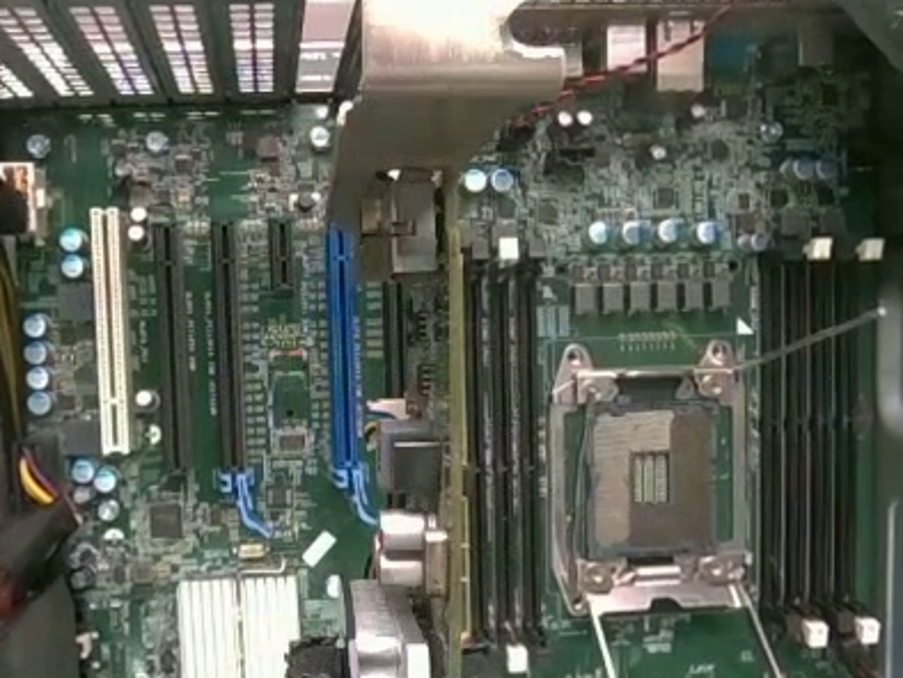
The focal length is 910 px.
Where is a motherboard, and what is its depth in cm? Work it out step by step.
Position in the image: (230, 369)
Endpoints: (28, 412), (869, 412)
Apparent size = 869 - 28 = 841 px
True size ~ 31.6 cm
Distance = focal length * true size / apparent size = 910 * 31.6 / 841 = 34.2 cm
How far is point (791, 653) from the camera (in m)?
0.35
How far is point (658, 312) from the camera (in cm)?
33.9
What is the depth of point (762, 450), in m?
0.34
